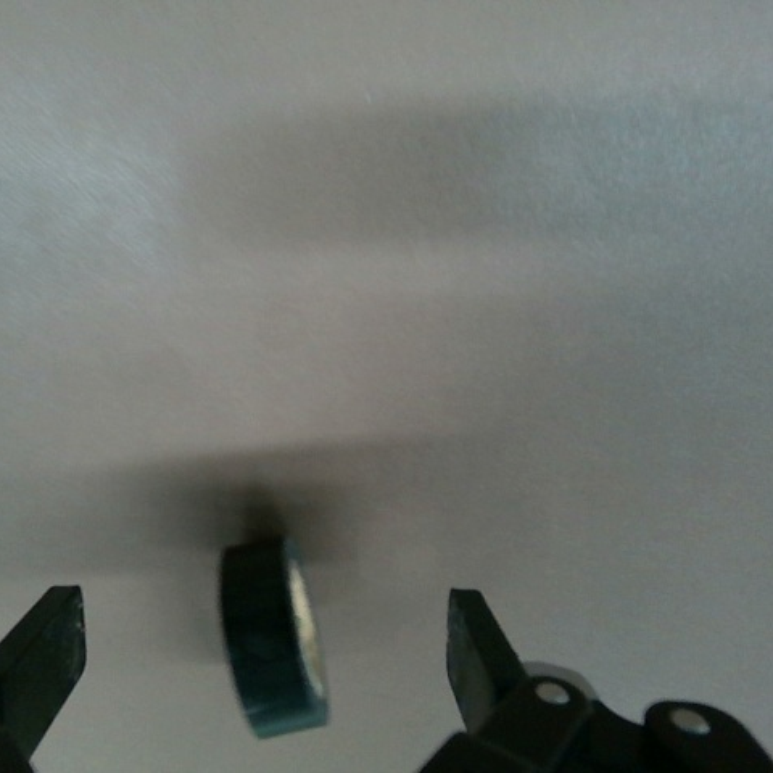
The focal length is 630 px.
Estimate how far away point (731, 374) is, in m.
0.173
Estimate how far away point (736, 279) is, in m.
0.165
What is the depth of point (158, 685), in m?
0.202
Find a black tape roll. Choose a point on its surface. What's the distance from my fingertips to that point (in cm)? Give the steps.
Where the fingertips would meet: at (265, 629), depth: about 16.4 cm
Black tape roll: at (272, 638), depth: about 15.6 cm
Ahead = object depth - fingertip depth = 15.6 - 16.4 = -0.8 cm
Right of the fingertips: about 0.2 cm
Down from the fingertips: about -0.1 cm
Total distance = sqrt(ahead^2 + right^2 + down^2) = sqrt((-0.8)^2 + 0.2^2 + (-0.1)^2) = 0.8 cm
